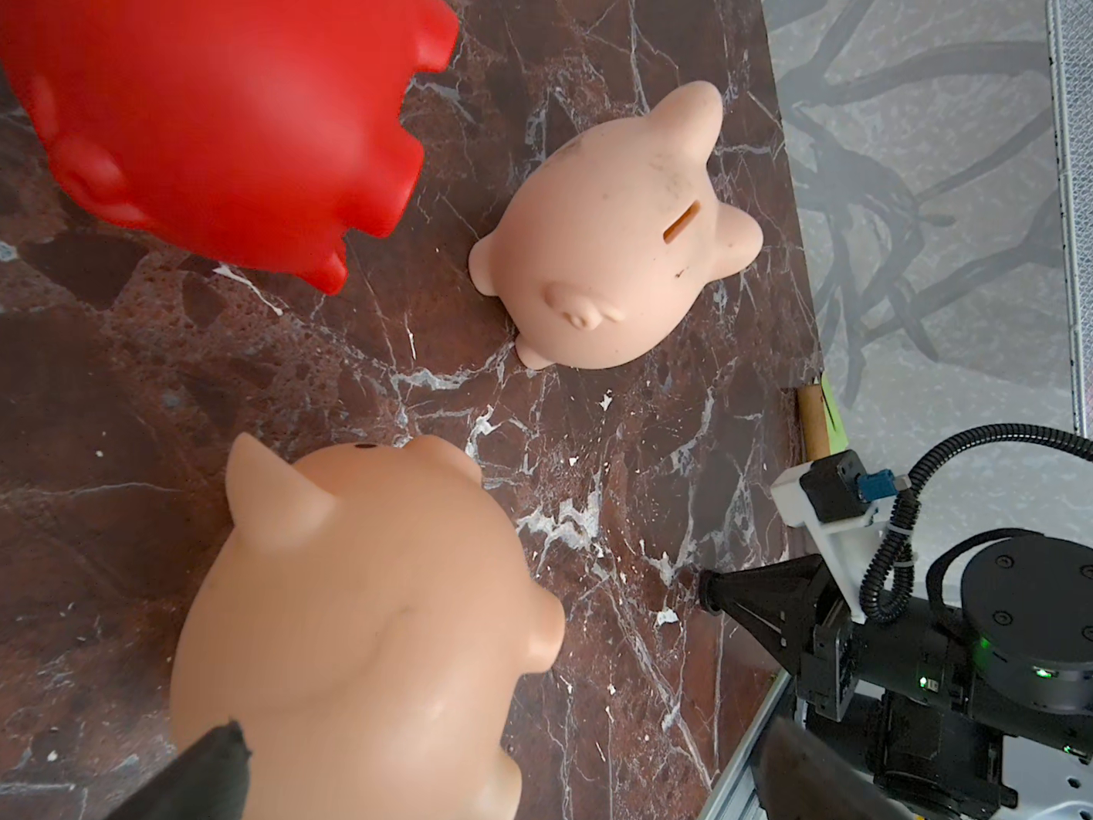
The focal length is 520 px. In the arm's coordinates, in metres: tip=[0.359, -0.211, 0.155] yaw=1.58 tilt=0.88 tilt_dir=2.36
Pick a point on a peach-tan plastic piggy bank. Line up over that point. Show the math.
Peach-tan plastic piggy bank: at (373, 618)
Spot straight below the gripper: (400, 698)
Gap right in the picture ≈ -0.005 m
Gap up in the picture ≈ 0.017 m
Picture right, in the arm's axes = (cos(yaw), sin(yaw)) = (cos(1.58), sin(1.58)) = (-0.009, 1.000)
Picture up, in the arm's axes = (-sin(yaw), cos(yaw)) = (-1.000, -0.009)
Move = gap right × picture right + gap up × picture up = -0.005 × (-0.009, 1.000) + 0.017 × (-1.000, -0.009) = (-0.017, -0.005) m
New position = tip + move = (0.359, -0.211) + (-0.017, -0.005) = (0.342, -0.216) m
Distance to move = √((-0.017)² + (-0.005)²) = 0.018 m
Lined up to begin with (within 0.02 m)? 0.018 < 0.02, so yes
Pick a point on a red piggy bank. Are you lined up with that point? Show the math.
Red piggy bank: at (214, 110)
Spot straight below the gripper: (400, 698)
Gap right in the picture ≈ -0.043 m
Gap up in the picture ≈ 0.128 m
Picture right, in the arm's axes = (cos(yaw), sin(yaw)) = (cos(1.58), sin(1.58)) = (-0.009, 1.000)
Picture up, in the arm's axes = (-sin(yaw), cos(yaw)) = (-1.000, -0.009)
Move = gap right × picture right + gap up × picture up = -0.043 × (-0.009, 1.000) + 0.128 × (-1.000, -0.009) = (-0.128, -0.044) m
New position = tip + move = (0.359, -0.211) + (-0.128, -0.044) = (0.231, -0.255) m
Distance to move = √((-0.128)² + (-0.044)²) = 0.135 m
Lined up (within 0.02 m)? 0.135 ≥ 0.02, so no
